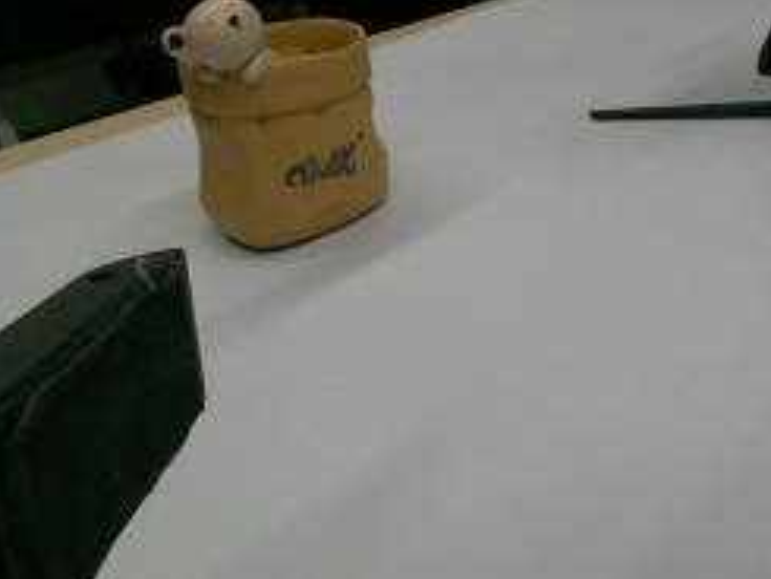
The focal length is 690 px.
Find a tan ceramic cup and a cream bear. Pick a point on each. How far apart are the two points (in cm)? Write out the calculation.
Tan ceramic cup: at (291, 152), depth ≈ 27.3 cm
Cream bear: at (218, 42), depth ≈ 23.9 cm
Difference across the image ≈ 3.7 cm
Depth difference = 27.3 - 23.9 = 3.4 cm
Total distance = sqrt(difference across the image^2 + depth difference^2) = sqrt(3.7^2 + 3.4^2) = 5.0 cm
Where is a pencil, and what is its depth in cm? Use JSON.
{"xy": [750, 108], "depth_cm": 38.3}
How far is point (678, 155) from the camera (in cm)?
35.0
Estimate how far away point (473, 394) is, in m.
0.22
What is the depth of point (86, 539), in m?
0.07
